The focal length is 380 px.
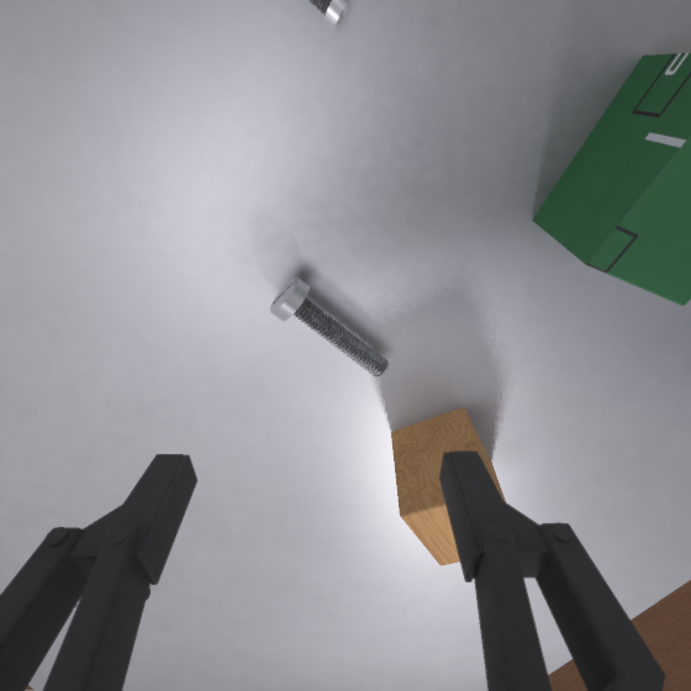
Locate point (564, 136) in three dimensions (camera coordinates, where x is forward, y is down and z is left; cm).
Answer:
(16.1, -8.8, -9.2)

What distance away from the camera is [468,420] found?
242mm

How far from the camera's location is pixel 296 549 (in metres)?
0.366

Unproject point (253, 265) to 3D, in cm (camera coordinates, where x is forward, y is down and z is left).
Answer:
(19.7, -4.1, 4.7)

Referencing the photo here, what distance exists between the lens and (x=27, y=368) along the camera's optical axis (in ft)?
0.784

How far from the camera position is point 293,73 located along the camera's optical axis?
0.150m

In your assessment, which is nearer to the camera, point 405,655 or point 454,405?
point 454,405

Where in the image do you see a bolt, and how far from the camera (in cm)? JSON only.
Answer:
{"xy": [325, 326], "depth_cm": 19.9}

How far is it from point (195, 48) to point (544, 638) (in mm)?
671

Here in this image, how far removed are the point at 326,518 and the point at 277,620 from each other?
23.5 cm

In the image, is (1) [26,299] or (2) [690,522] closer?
(1) [26,299]

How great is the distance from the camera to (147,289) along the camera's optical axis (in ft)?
0.674

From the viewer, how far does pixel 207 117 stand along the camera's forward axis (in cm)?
15.9

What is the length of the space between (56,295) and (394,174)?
0.190 metres

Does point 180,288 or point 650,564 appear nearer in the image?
point 180,288

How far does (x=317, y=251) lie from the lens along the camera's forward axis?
0.192 meters

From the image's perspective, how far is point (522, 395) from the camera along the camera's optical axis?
0.246m

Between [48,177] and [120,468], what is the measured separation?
0.215 metres

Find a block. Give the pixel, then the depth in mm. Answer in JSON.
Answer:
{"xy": [422, 476], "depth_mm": 228}

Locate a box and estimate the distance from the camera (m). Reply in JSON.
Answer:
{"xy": [633, 184], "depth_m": 0.129}
